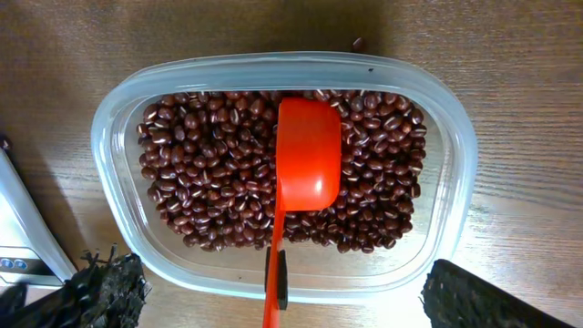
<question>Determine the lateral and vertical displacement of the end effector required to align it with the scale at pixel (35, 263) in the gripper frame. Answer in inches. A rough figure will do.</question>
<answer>It's 9 inches to the left and 5 inches down.</answer>
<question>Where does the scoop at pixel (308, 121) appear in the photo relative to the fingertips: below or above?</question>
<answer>In the photo, the scoop at pixel (308, 121) is above the fingertips.</answer>
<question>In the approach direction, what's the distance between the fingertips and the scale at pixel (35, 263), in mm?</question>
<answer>Around 126 millimetres to go.</answer>
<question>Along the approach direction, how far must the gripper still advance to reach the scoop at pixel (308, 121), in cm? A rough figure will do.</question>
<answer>I'd say 6 centimetres.</answer>
